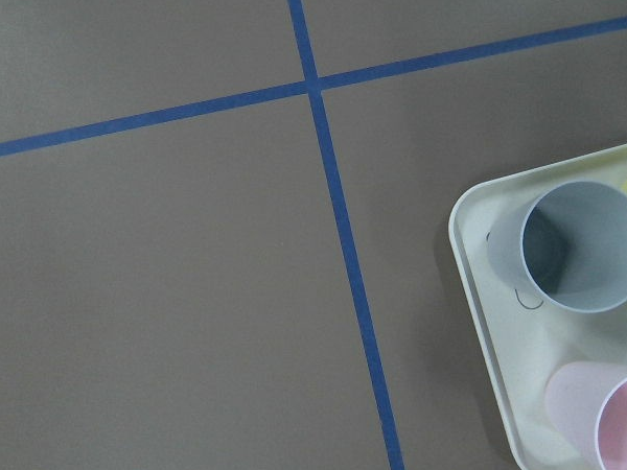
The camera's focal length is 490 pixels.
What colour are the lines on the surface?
Blue
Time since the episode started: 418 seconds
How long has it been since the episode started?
418 seconds
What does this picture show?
A dark grey-brown surface is crossed by blue lines, with two cups lying on their sides in a white tray at the right edge.
Is the camera more than 20 centimetres away from the spot at [597, 165]? (yes/no)
yes
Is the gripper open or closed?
No gripper is visible
How far is the spot located at [577, 245] from where the picture was taken in cm?
34.4
